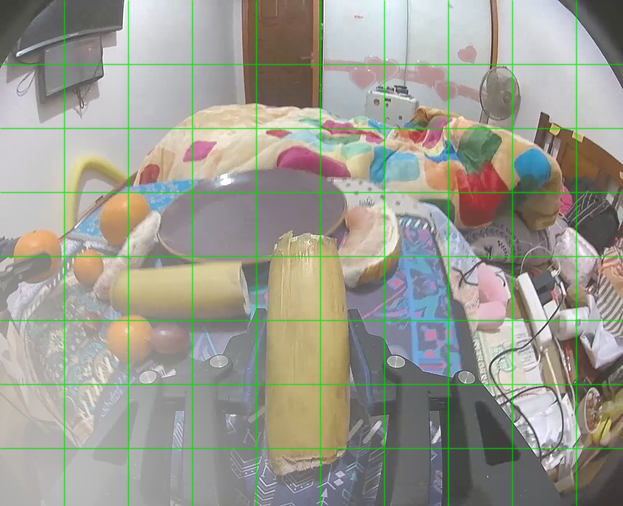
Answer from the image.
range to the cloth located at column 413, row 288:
172 mm
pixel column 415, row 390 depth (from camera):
60 mm
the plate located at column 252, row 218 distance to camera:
238 mm
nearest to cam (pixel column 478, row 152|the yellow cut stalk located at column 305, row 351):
The yellow cut stalk located at column 305, row 351
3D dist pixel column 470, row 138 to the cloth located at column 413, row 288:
592 mm
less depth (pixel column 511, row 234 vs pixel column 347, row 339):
Pixel column 347, row 339
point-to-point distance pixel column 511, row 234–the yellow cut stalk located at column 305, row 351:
612 mm
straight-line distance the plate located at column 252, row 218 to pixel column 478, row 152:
590 mm
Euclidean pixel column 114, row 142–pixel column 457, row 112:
2490 mm
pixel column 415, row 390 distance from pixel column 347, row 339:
42 mm
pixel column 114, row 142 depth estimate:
958 mm
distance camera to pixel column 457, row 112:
1425 mm
